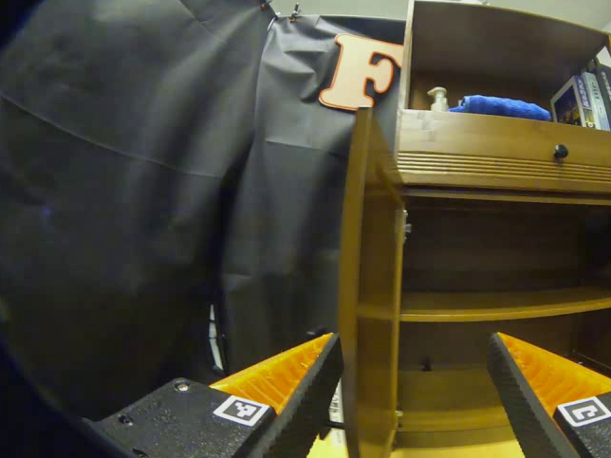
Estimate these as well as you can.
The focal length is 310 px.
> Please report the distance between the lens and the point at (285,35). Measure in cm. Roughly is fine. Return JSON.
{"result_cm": 83}
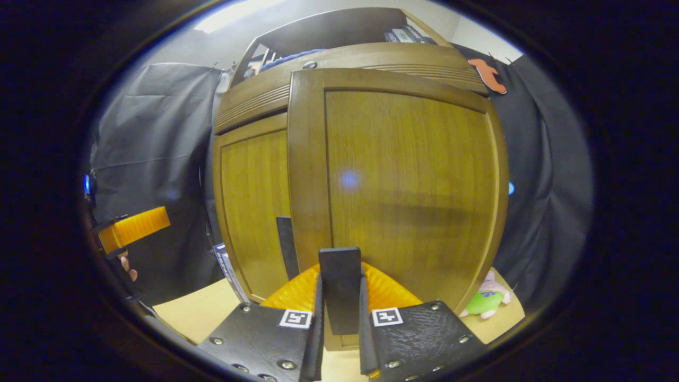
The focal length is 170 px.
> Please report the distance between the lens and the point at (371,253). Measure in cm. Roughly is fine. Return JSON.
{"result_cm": 18}
